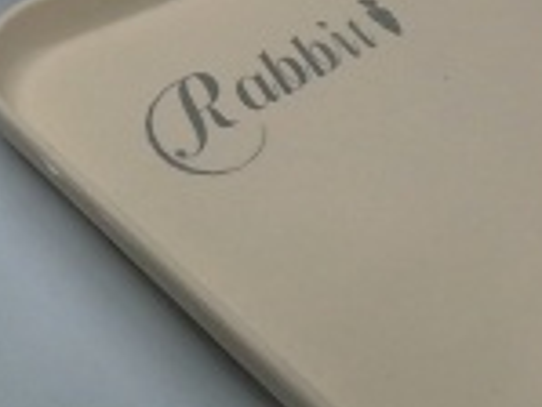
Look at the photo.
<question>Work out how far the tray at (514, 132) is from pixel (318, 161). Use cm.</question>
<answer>About 5.7 cm.</answer>
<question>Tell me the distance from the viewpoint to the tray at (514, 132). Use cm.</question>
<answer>The tray at (514, 132) sits about 20.5 cm away.</answer>
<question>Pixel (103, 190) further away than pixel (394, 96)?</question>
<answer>No</answer>
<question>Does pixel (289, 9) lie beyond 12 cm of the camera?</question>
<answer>Yes</answer>
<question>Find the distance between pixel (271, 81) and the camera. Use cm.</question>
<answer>20.1 cm from the camera.</answer>
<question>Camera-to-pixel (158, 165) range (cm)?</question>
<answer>The camera is 17.0 cm from pixel (158, 165).</answer>
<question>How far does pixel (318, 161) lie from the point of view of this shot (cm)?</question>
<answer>Looks like 18.2 cm.</answer>
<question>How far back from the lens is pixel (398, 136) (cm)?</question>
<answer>19.4 cm or so.</answer>
